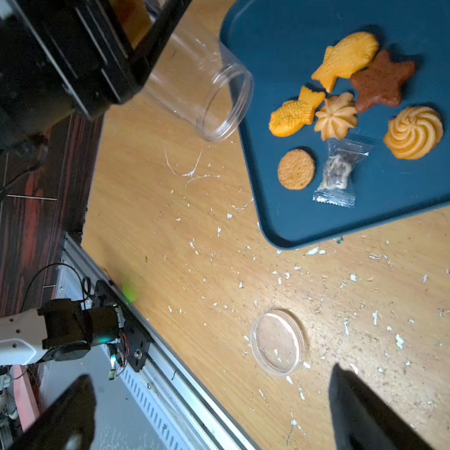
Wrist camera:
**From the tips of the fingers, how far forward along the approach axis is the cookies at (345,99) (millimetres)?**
Around 241 millimetres to go.

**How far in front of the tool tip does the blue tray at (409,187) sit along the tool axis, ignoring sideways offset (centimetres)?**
17.8 centimetres more.

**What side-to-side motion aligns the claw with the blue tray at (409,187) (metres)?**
Just about 0.172 metres right.

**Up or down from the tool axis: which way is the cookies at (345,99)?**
Move the gripper up.

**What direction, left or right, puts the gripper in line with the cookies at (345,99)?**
Right!

